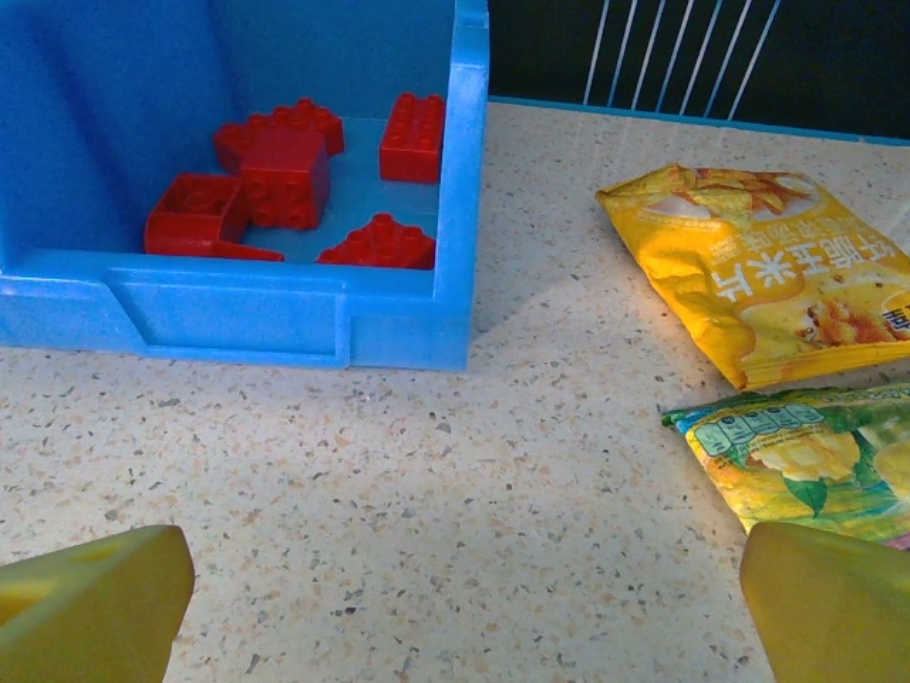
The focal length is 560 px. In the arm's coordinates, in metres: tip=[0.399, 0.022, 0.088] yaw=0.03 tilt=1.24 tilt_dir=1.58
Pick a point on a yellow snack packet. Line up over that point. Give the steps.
Yellow snack packet: at (785, 288)
Spot straight below the gripper: (443, 680)
Error right in the picture: about 0.142 m
Error up in the picture: about 0.144 m
Picture right, in the arm's axes = (cos(yaw), sin(yaw)) = (cos(0.03), sin(0.03)) = (1.000, 0.030)
Picture up, in the arm's axes = (-sin(yaw), cos(yaw)) = (-0.030, 1.000)
Move = error right * picture right + error up * picture up = 0.142 * (1.000, 0.030) + 0.144 * (-0.030, 1.000) = (0.138, 0.148) m
New position = tip + move = (0.399, 0.022) + (0.138, 0.148) = (0.537, 0.170) m
Length of the move = sqrt(0.138^2 + 0.148^2) = 0.202 m
Lined up already (within 0.02 m)? 0.202 >= 0.02, so no
